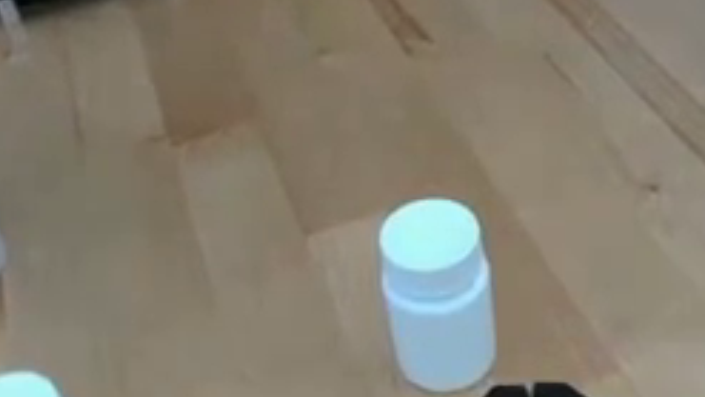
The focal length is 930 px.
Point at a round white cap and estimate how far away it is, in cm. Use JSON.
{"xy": [435, 258], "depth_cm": 32.0}
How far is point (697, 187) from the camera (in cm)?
42.7
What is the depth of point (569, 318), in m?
0.383
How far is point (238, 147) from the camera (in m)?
0.487
